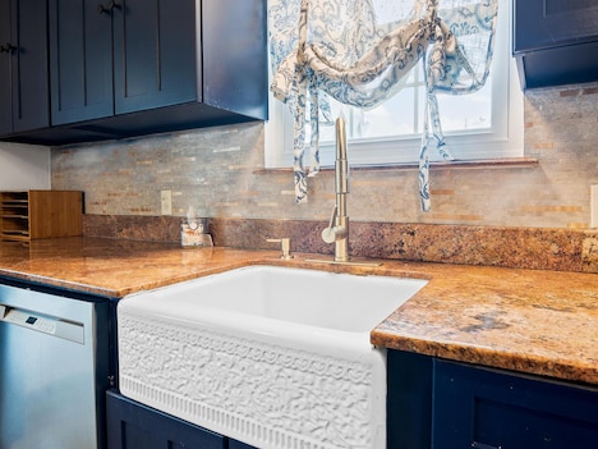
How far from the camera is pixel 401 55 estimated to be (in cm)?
112

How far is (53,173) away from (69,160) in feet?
0.68

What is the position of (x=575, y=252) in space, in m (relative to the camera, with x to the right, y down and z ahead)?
(0.74, 0.08, 0.97)

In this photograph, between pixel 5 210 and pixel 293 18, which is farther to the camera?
pixel 5 210

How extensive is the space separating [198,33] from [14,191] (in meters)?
1.54

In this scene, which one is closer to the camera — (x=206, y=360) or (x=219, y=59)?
(x=206, y=360)

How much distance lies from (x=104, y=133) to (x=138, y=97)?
2.05 ft

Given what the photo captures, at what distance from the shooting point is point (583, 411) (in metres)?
0.47

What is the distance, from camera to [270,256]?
1396 mm

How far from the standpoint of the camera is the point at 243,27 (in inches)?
56.4

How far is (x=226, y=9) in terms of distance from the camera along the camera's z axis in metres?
1.37

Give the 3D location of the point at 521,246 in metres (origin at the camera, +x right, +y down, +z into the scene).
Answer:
(0.63, 0.06, 1.04)

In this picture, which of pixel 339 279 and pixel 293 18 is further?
pixel 293 18

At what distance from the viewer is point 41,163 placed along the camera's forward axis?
2476mm

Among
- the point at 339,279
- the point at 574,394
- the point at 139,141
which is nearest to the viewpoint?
the point at 574,394

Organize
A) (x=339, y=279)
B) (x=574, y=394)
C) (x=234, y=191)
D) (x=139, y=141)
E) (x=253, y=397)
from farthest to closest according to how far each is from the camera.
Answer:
(x=139, y=141), (x=234, y=191), (x=339, y=279), (x=253, y=397), (x=574, y=394)

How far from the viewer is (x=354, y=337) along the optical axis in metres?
0.62

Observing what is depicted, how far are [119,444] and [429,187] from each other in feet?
3.45

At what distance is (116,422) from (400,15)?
4.37 ft

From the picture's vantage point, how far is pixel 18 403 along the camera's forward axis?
1.23 m

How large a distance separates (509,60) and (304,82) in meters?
0.66

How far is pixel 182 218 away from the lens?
1843mm

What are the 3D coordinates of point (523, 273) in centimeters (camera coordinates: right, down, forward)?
(60, 13, 98)
